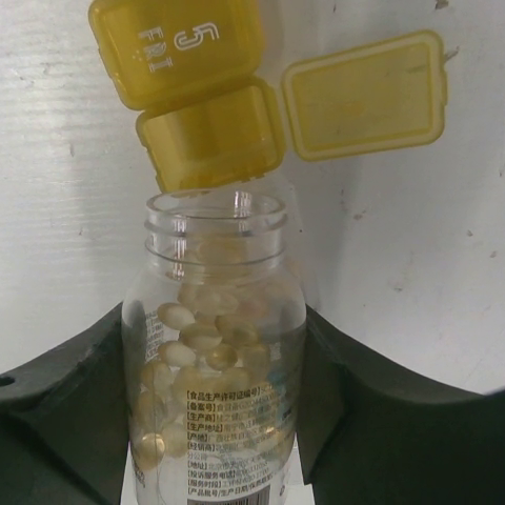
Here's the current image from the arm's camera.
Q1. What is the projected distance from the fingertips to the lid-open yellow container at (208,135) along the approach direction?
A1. 0.022 m

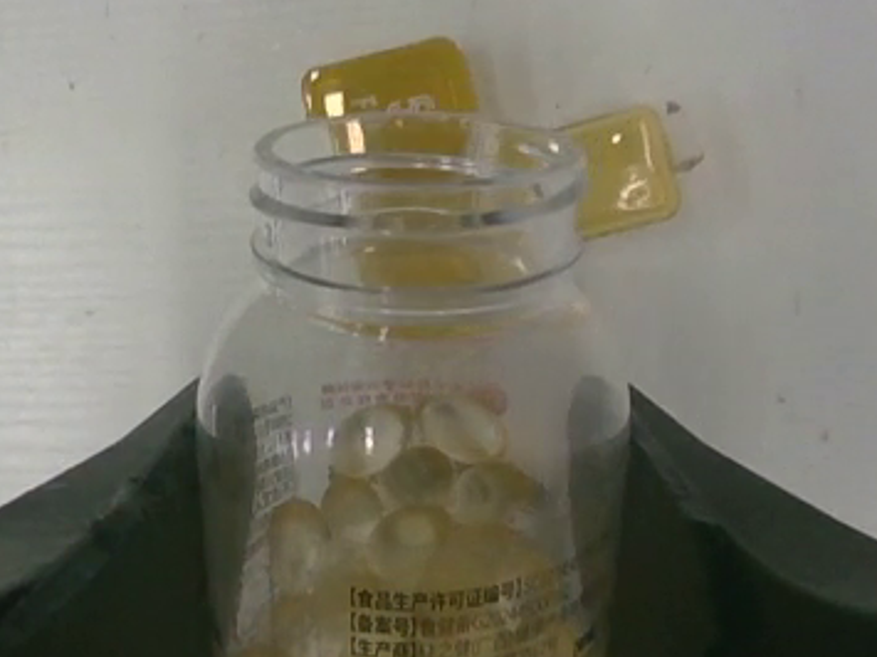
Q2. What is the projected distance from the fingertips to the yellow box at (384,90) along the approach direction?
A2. 0.103 m

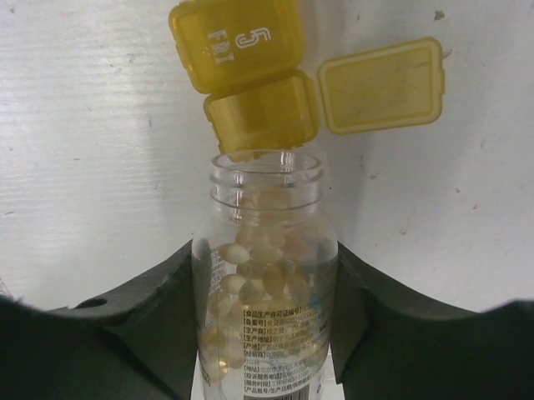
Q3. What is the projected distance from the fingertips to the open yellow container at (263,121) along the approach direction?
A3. 0.020 m

